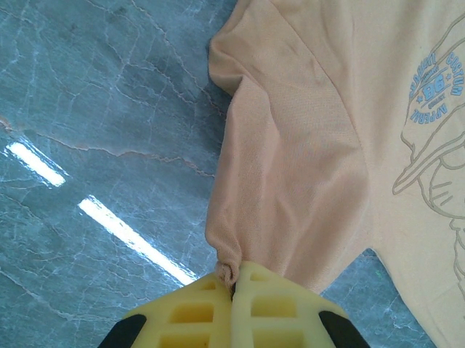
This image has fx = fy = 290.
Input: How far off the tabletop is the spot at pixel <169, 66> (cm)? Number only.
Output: 0.0
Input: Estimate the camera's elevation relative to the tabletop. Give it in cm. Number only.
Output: 16.0
